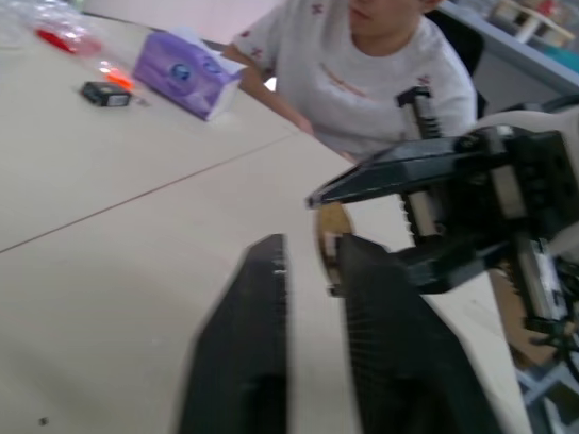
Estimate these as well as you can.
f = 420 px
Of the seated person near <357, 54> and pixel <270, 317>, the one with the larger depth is the seated person near <357, 54>.
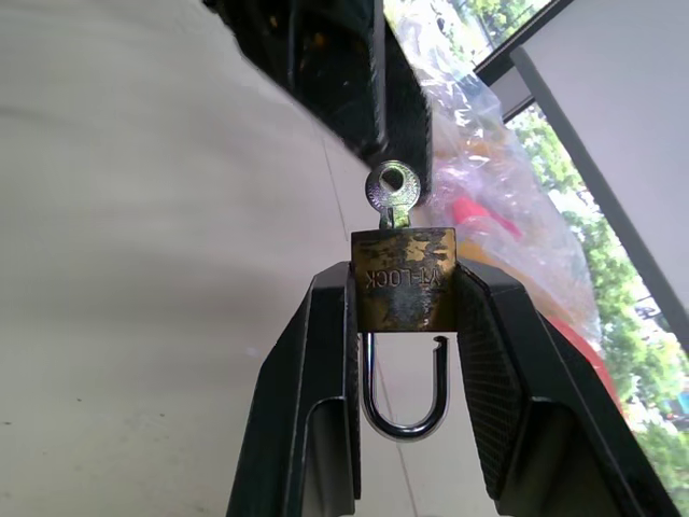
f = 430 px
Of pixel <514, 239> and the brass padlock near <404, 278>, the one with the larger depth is pixel <514, 239>.
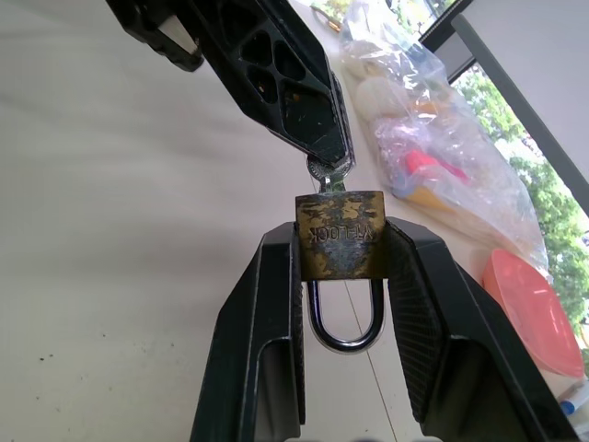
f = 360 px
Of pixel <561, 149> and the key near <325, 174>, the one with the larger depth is pixel <561, 149>.
